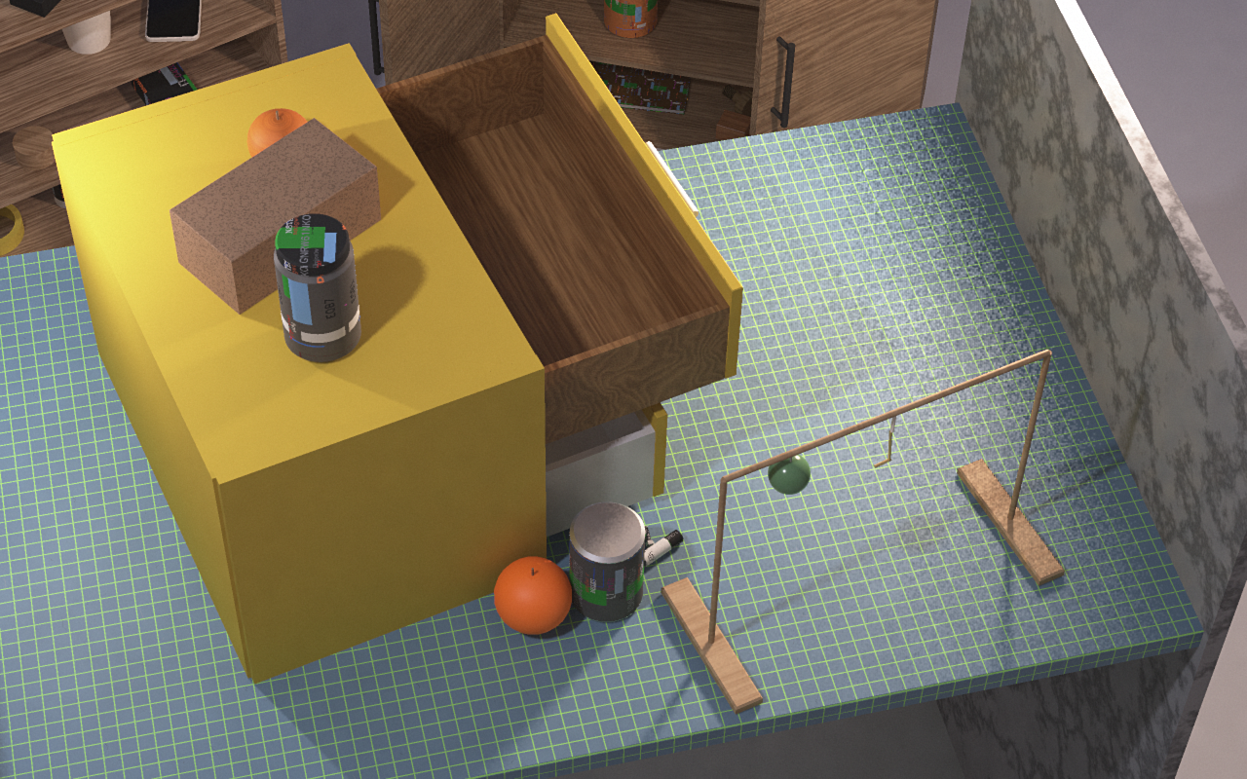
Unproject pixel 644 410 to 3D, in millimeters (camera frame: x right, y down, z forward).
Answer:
(21, 21, 2528)

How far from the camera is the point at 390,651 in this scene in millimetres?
2498

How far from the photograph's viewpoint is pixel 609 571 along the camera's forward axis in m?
2.45

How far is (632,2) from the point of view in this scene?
4091mm

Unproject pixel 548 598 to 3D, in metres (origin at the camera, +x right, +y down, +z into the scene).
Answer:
(-0.073, 0.204, 2.466)

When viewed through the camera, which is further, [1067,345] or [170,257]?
[1067,345]

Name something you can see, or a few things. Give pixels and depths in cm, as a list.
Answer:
- ball (789, 475): 231.9 cm
- can (607, 561): 244.1 cm

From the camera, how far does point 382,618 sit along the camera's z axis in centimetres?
248.9

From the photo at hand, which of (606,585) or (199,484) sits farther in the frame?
(606,585)

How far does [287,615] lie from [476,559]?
19.8 centimetres

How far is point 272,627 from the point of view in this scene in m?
2.42

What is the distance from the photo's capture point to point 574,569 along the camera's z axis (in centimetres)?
248.1

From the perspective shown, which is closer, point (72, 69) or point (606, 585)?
point (606, 585)

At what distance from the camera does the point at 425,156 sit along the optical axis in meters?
2.69

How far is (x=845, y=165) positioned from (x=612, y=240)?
16.90 inches

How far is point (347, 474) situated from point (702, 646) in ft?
1.39

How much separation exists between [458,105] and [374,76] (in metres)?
1.73

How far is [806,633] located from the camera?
2520 millimetres
